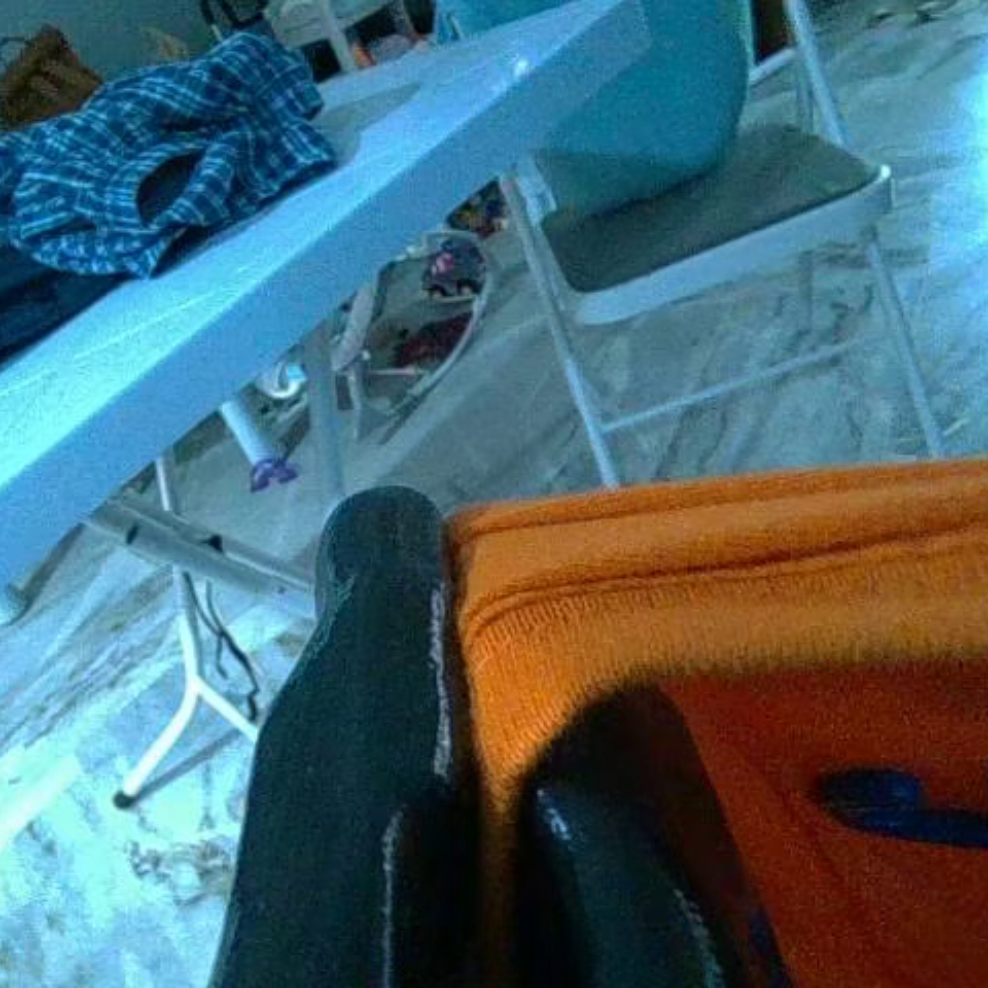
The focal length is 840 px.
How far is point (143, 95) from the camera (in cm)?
58.3
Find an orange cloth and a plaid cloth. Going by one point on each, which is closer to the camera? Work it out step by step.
Orange cloth: pixel (892, 577), depth ≈ 6.5 cm
Plaid cloth: pixel (215, 128), depth ≈ 58.2 cm
Depths: 6.5 < 58.2
Closer: orange cloth
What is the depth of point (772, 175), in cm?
101.7
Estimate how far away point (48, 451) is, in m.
0.40
